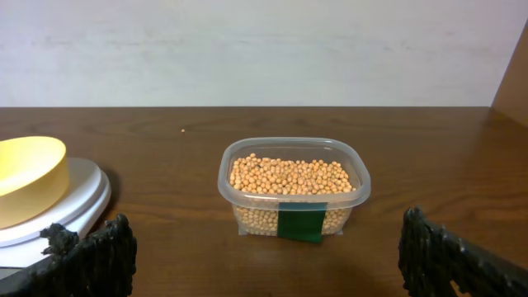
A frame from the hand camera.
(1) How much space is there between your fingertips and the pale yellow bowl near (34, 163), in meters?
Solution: around 0.359 m
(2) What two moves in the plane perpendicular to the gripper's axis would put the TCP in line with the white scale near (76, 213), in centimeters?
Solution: 20.1 cm to the left / 11.3 cm down
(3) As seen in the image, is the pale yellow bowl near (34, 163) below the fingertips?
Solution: no
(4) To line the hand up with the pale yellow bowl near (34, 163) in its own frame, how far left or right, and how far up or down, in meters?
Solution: 0.278 m to the left / 0.082 m down
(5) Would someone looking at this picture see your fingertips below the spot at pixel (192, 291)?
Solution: no
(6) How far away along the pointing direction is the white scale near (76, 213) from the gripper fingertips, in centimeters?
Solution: around 15.8 cm
